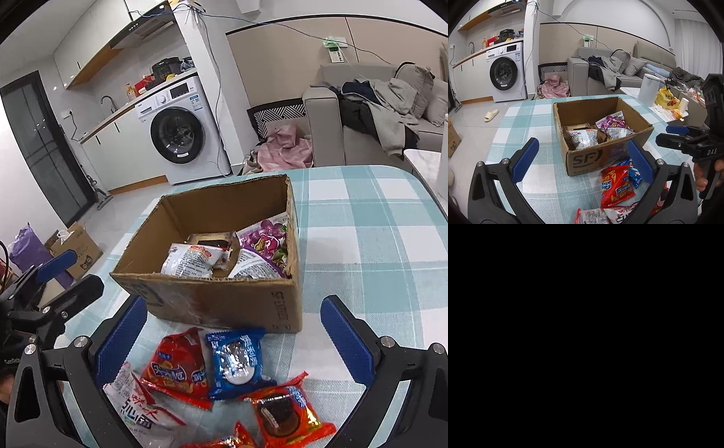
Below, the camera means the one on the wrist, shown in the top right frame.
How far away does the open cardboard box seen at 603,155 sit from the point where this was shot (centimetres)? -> 18.2 cm
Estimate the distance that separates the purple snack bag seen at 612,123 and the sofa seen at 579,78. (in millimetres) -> 1041 mm
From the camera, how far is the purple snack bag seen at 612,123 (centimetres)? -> 29.5 cm
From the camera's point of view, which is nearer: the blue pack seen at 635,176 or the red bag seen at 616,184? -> The red bag
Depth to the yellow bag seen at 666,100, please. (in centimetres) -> 66.8 cm
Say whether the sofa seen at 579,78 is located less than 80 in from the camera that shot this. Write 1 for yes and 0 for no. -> 1
